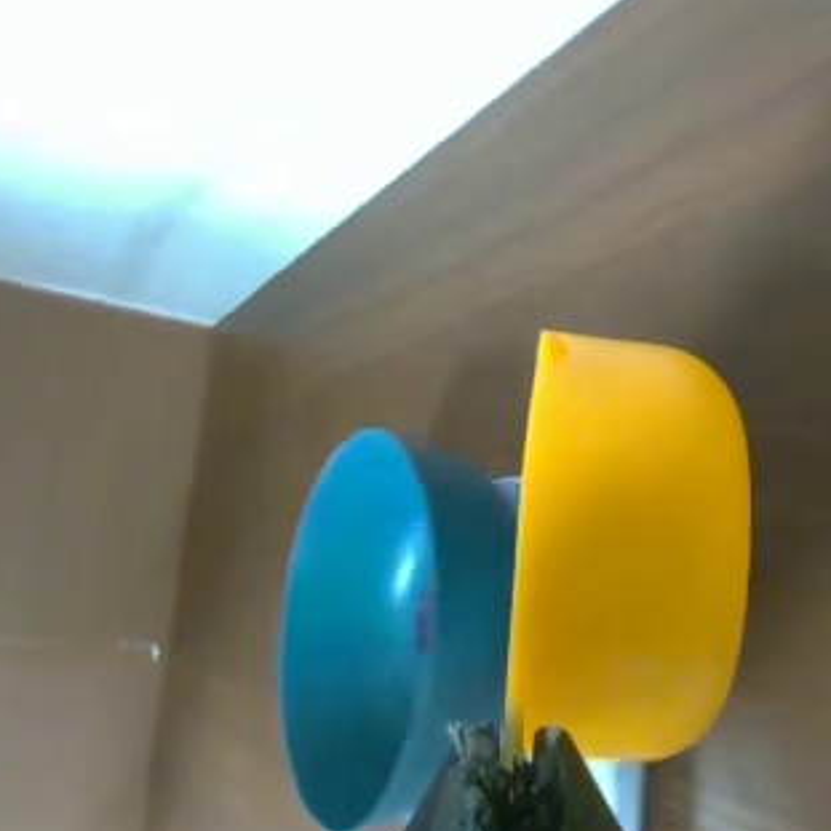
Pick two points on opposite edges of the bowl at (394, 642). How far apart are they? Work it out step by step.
Physical span: about 14.0 cm
Edges: (381, 822), (409, 443)
Span in the image = sqrt((409 - 381)^2 + (822 - 443)^2) = 380 px
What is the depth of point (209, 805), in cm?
82.1
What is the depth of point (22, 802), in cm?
96.8
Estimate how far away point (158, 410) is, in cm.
109.0
